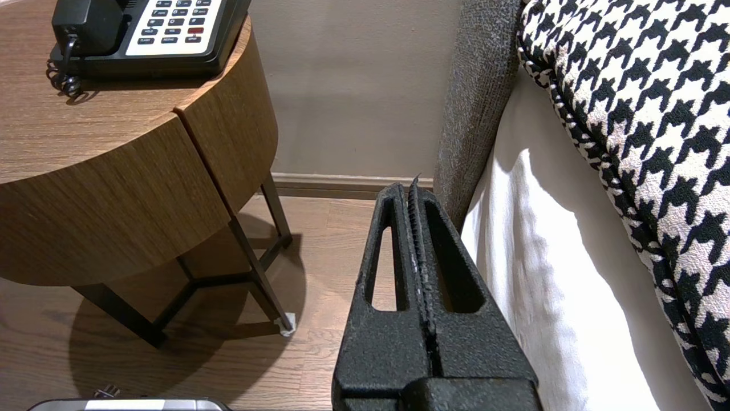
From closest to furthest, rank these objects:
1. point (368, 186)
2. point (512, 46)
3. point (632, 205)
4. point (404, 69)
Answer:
point (632, 205), point (512, 46), point (404, 69), point (368, 186)

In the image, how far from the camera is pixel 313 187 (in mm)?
1053

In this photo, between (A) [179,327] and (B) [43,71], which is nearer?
(B) [43,71]

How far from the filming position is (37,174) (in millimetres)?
278

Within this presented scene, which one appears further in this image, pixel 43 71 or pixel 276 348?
pixel 276 348

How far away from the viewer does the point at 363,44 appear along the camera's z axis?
61.8 cm

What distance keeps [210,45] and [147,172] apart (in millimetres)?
132

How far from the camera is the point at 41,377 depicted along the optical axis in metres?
0.715

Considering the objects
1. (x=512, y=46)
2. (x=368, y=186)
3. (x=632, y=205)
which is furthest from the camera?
(x=368, y=186)

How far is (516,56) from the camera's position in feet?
1.044

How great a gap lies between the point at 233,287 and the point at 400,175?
47.7cm

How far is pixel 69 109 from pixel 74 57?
0.051m

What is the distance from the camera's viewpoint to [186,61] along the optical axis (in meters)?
0.340

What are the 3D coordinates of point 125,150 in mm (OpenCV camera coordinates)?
(-198, -46, 301)

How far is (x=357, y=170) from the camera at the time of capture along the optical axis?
3.079 feet

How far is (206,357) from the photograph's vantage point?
742mm

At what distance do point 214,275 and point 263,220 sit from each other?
0.192 metres

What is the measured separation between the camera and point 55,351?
748 millimetres

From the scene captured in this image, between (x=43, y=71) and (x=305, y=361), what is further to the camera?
(x=305, y=361)

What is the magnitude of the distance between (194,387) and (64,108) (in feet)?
1.861

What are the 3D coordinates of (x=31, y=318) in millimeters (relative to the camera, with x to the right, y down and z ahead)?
(-730, 241, 800)

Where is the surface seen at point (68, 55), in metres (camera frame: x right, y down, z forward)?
(-0.270, -0.137, 0.332)

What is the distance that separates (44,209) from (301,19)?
0.457m
